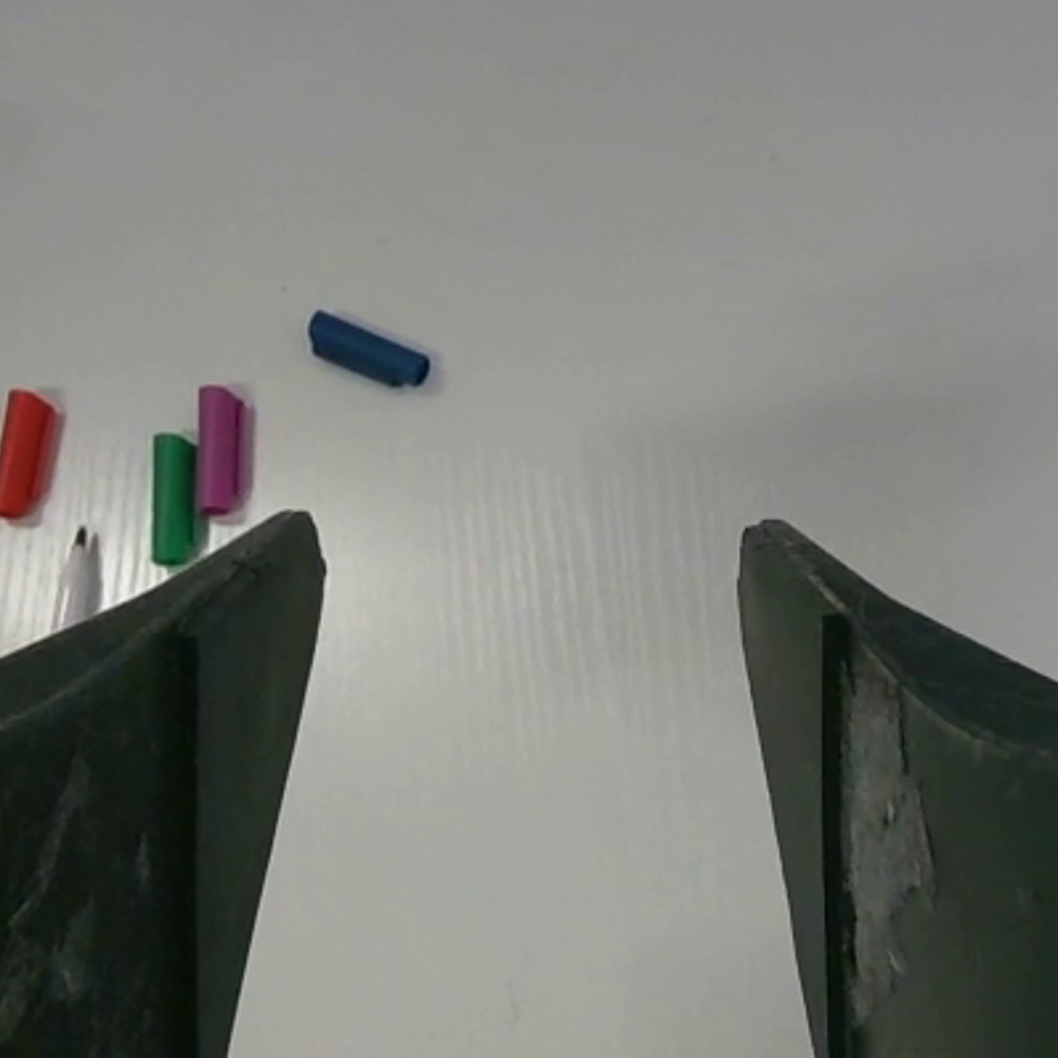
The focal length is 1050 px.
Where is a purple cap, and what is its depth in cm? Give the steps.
Position in the image: (221, 409)
Opposite edges: (218, 513), (222, 389)
Size in the image = sqrt((222 - 218)^2 + (513 - 389)^2) = 124 px
Real size: about 4.1 cm
Depth = focal length * real size / size in the image = 1050 * 4.1 / 124 = 34.7 cm
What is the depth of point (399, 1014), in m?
0.265
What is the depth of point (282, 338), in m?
0.350
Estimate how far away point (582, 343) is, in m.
0.342
